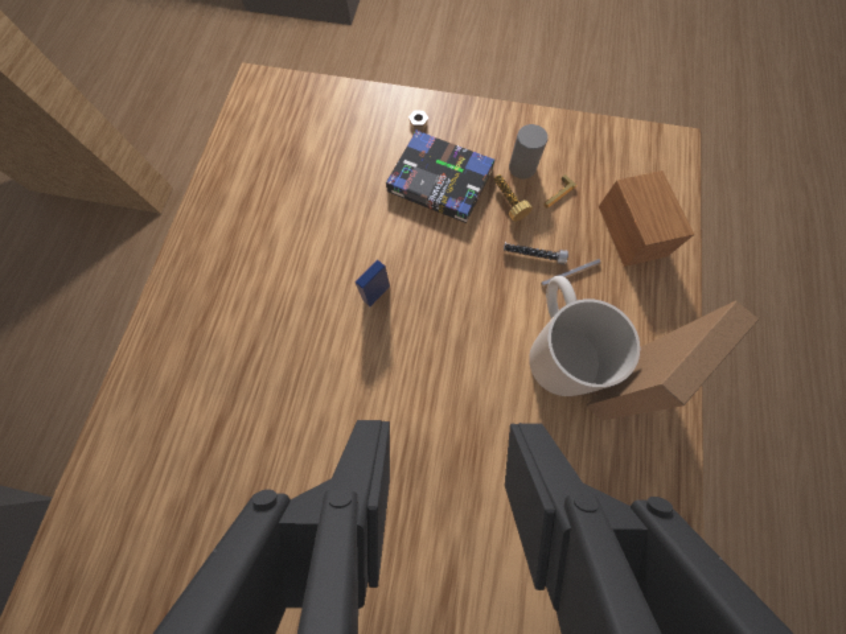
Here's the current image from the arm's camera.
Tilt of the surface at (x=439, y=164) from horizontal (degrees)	0
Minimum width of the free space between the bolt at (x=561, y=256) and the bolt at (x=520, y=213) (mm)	28
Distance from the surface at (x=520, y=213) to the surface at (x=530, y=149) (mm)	65
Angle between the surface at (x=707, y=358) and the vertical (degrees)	90
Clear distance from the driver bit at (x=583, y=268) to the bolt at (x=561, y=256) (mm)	7
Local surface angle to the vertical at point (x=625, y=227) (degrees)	0
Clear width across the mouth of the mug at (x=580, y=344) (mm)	69
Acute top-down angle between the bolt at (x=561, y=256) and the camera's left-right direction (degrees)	12
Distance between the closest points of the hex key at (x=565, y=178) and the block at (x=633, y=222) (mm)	34
